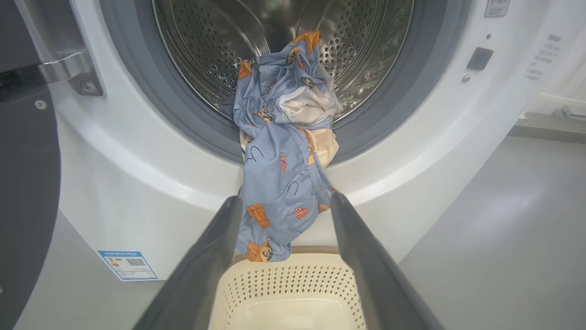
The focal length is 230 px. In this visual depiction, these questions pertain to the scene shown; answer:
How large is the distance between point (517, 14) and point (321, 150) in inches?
9.37

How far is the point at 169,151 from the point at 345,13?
431mm

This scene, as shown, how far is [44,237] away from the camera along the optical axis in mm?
175

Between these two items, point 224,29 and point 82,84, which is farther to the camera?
point 224,29

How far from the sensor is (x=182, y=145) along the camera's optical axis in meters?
0.25

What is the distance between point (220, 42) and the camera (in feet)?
1.55

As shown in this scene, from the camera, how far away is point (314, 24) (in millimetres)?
456

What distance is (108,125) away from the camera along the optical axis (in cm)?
22.1

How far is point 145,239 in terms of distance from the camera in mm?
317

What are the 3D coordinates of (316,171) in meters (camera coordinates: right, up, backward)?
(0.030, -0.014, -0.269)

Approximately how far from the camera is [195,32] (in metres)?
0.46

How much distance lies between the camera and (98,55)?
0.597ft

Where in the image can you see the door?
(28, 183)

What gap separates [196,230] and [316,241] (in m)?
0.19

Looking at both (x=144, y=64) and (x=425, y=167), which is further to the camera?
(x=425, y=167)

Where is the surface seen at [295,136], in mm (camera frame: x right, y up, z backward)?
(5, 29, -276)

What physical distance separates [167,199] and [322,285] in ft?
1.08

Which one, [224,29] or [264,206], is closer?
[264,206]
